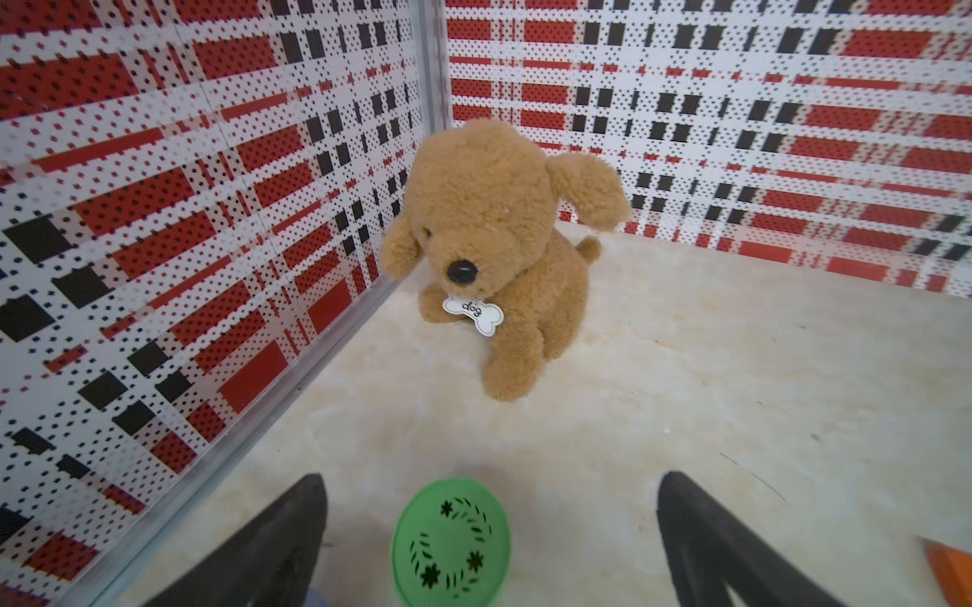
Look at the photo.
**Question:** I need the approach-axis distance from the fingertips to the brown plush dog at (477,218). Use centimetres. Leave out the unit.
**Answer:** 15.7

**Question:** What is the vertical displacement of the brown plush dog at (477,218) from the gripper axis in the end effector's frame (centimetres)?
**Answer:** up 3.3

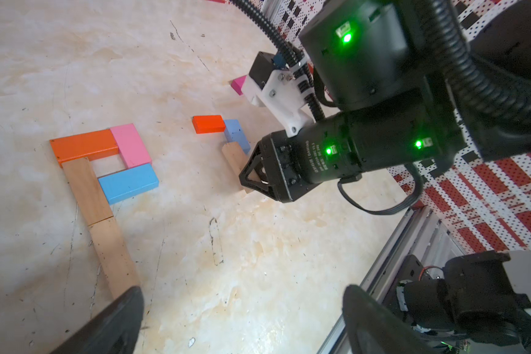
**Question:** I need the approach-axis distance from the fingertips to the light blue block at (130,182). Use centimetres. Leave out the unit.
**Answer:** 15.3

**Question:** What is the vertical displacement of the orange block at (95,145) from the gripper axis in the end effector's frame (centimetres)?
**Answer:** up 1.3

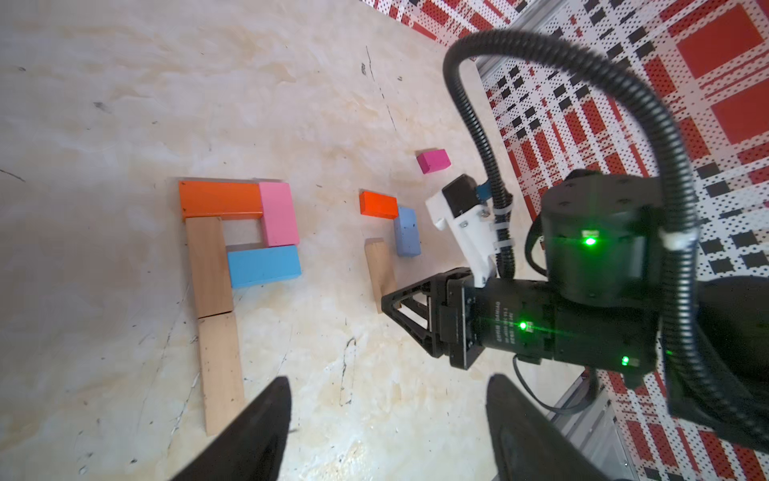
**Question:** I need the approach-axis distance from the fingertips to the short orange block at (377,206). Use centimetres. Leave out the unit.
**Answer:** 25.3

